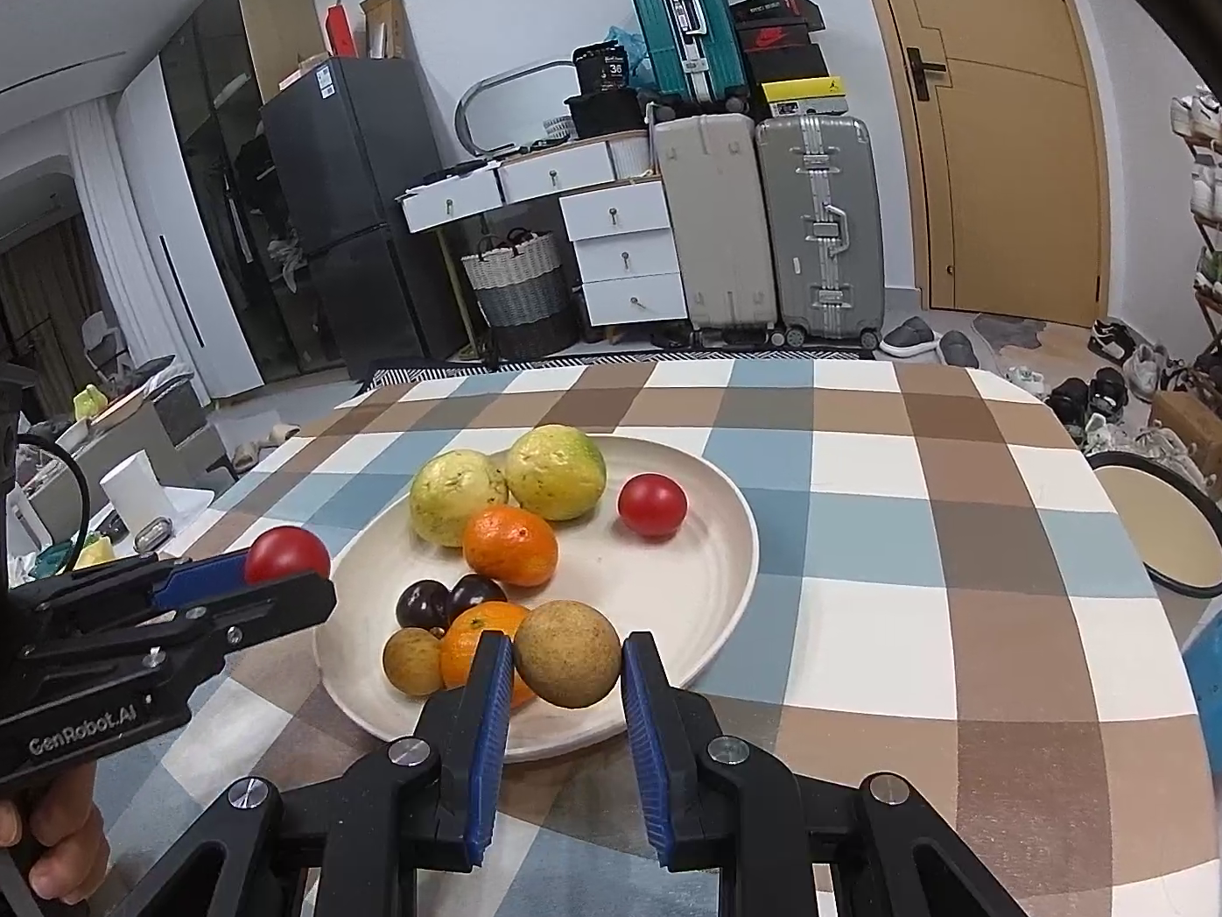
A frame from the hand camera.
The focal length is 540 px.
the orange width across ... 4.1 cm
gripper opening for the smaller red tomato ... 3.2 cm
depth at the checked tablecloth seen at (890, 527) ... 22.0 cm
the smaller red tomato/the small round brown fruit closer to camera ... The small round brown fruit
